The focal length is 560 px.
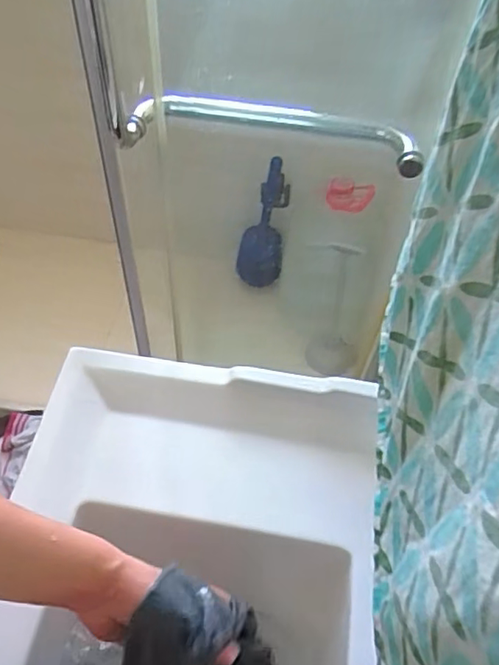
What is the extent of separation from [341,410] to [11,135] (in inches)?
59.82

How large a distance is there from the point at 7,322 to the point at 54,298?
17.9 centimetres

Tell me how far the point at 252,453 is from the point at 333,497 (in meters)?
0.100

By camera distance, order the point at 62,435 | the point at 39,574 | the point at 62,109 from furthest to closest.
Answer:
the point at 62,109 > the point at 62,435 > the point at 39,574

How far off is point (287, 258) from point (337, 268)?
156mm

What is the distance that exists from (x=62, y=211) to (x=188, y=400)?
1.396 m

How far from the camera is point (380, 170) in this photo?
4.498 feet

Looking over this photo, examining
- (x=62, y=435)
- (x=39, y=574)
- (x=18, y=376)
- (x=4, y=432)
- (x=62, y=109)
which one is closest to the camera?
(x=39, y=574)

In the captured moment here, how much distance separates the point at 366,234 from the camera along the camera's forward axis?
5.061 feet

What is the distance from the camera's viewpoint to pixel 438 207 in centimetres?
30.4

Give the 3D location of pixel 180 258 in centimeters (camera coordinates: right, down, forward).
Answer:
(-22.7, -24.3, 185.6)

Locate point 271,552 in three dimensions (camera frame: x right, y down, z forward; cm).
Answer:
(2.3, 22.2, 55.9)

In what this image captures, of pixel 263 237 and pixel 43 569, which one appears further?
pixel 263 237

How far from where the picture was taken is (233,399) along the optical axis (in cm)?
62.9

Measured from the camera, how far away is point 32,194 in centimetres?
183.0

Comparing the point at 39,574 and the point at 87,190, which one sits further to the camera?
the point at 87,190

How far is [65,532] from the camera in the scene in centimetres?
42.3

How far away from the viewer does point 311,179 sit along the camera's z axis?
1491 millimetres

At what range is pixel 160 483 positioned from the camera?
0.628m

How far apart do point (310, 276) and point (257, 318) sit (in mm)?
258

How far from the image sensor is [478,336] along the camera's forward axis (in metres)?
0.237

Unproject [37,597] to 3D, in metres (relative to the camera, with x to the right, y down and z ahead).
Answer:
(-0.162, 0.203, 0.414)

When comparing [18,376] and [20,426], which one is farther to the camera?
[18,376]
